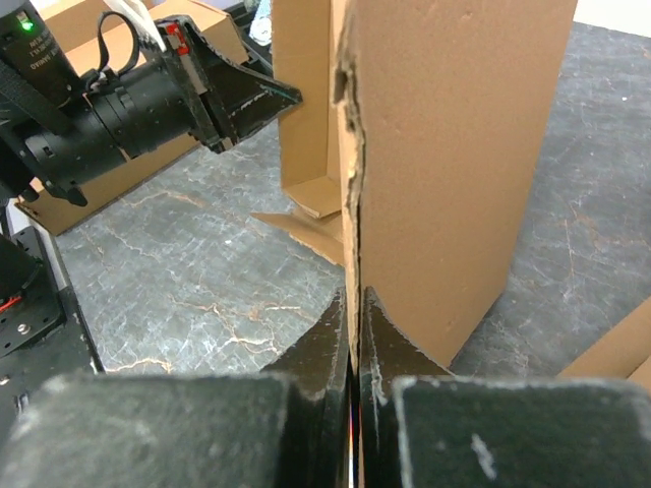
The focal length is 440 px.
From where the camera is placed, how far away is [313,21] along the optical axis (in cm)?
35.9

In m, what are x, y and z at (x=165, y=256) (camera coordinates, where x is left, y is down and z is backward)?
(0.174, 0.014, -0.496)

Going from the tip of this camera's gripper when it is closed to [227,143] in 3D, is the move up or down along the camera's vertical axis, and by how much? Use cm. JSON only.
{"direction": "up", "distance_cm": 9.5}

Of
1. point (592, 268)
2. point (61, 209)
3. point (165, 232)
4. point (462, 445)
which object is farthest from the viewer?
point (61, 209)

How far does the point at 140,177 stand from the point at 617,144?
566mm

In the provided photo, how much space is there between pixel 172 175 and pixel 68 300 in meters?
0.198

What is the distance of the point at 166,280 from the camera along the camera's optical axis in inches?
18.55

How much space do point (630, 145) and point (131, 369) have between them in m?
0.515

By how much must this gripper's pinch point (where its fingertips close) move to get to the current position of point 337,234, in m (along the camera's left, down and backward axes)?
(-0.002, -0.026, -0.270)

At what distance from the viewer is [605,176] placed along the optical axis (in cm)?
38.9

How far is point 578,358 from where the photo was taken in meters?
0.289

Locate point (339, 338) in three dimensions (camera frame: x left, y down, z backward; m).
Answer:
(-0.003, 0.021, -0.097)

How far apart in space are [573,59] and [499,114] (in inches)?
16.94

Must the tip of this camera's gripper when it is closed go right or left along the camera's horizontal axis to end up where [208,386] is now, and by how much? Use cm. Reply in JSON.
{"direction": "left", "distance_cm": 1.9}

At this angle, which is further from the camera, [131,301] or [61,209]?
[61,209]

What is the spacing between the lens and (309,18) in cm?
35.6

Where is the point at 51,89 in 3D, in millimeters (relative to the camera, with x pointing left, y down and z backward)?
(173, -98, -291)

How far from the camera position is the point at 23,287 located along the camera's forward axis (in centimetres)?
50.7

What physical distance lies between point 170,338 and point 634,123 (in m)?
0.503

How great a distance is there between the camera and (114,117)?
12.48 inches

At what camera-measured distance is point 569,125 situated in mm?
444

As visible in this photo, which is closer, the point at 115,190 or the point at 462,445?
the point at 462,445

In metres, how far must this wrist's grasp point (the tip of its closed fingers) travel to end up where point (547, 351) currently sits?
0.226

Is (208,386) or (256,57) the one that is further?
(256,57)

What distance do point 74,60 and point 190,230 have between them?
12.57 inches

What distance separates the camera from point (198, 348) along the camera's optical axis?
40.2 centimetres

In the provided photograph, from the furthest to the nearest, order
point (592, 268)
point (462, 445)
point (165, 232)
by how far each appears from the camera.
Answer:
point (165, 232) → point (592, 268) → point (462, 445)
